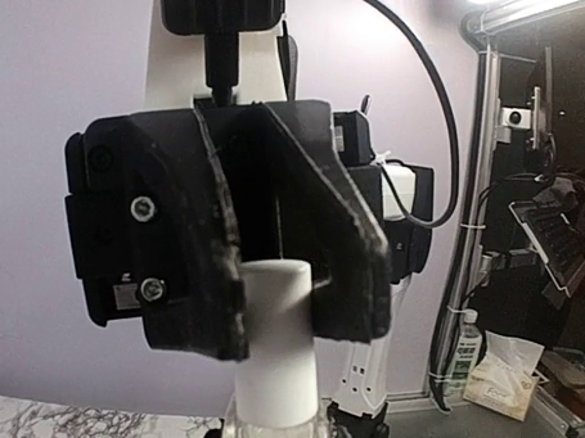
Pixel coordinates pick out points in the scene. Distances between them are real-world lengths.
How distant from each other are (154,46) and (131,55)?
0.568 m

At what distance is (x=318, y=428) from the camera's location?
0.081 m

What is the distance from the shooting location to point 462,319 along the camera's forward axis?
0.786 meters

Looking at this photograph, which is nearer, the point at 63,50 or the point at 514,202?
the point at 63,50

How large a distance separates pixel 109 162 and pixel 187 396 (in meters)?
0.733

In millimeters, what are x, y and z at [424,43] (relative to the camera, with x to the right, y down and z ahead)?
(233, -306, 694)

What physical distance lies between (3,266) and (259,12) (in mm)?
742

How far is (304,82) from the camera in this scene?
674 millimetres

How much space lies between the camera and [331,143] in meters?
0.089

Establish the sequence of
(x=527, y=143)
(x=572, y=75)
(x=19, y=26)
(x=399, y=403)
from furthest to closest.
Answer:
(x=572, y=75) → (x=399, y=403) → (x=527, y=143) → (x=19, y=26)

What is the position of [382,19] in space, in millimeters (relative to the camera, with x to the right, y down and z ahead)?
(155, -337, 674)

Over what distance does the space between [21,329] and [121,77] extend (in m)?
0.485

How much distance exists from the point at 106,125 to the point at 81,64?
614 millimetres

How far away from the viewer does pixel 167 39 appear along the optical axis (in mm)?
130

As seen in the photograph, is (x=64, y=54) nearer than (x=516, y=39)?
Yes

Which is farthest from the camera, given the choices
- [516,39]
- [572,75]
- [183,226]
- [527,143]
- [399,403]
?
[572,75]

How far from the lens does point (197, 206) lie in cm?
6.4

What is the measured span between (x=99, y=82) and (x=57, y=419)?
0.567 metres

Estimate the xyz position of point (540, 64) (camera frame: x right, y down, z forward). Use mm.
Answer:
(407, -250, 601)

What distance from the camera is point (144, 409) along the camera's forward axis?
73.5 centimetres

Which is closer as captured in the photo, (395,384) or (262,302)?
(262,302)

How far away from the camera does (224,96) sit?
0.136 metres

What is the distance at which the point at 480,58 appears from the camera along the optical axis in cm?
71.0
